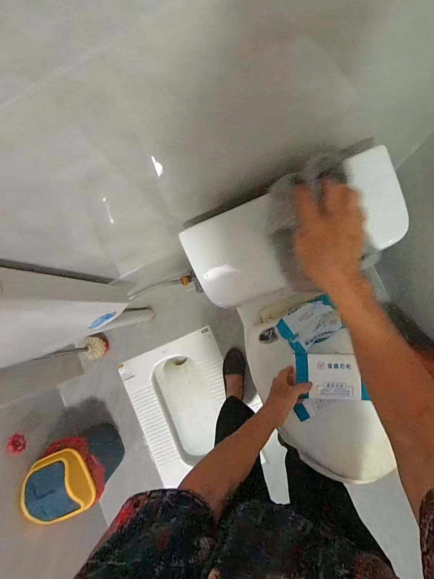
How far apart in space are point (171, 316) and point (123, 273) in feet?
1.75

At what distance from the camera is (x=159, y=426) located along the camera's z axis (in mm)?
1222

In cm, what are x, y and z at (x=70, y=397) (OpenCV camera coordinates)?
(-63.5, 46.9, 126.9)

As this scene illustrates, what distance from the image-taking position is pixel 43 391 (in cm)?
113.6

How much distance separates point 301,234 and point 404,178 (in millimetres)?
478

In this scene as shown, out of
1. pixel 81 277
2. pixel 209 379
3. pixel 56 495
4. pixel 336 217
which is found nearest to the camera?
pixel 336 217

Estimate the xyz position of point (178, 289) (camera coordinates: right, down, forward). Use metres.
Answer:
(-0.155, 0.001, 1.195)

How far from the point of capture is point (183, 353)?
1.22m

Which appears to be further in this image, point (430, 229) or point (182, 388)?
point (182, 388)

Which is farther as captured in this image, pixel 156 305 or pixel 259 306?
pixel 156 305

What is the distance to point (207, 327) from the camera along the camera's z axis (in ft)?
3.96

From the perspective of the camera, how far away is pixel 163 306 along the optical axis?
3.955 feet

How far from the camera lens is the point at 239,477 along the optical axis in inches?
17.35

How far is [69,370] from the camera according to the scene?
1220mm

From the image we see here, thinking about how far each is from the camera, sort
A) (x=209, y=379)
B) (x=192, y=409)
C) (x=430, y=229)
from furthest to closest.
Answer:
(x=192, y=409) > (x=209, y=379) > (x=430, y=229)

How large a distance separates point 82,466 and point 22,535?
293 millimetres

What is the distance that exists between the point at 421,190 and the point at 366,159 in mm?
337

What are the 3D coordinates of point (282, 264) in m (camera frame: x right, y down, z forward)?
(0.093, -0.036, 0.417)

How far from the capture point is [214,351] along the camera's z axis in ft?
3.97

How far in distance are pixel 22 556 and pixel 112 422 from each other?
46.3 cm

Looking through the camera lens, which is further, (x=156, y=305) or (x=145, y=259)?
(x=156, y=305)

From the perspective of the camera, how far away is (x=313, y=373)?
60.2 centimetres

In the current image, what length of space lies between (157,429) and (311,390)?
0.86 m
